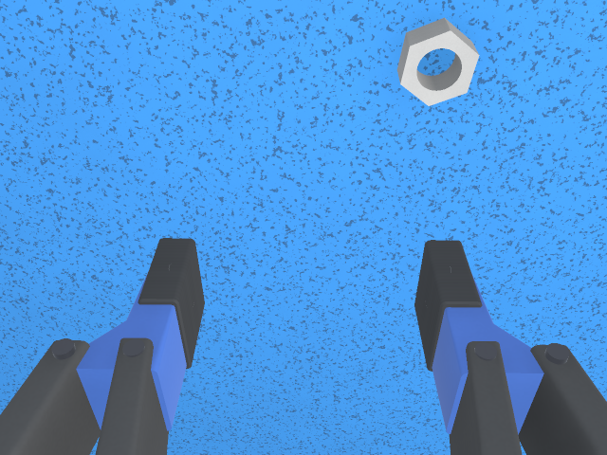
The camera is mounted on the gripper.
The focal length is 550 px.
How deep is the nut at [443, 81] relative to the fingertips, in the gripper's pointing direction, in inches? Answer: 7.5 inches along the approach axis.
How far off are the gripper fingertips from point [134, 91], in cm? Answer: I'd put it at 23.7 centimeters.
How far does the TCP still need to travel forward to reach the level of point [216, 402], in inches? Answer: Something like 8.5 inches.
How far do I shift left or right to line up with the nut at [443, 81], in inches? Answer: 3.0 inches to the right, approximately.
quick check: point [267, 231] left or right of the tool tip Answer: left
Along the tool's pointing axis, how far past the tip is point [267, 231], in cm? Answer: 20.8 centimeters forward.
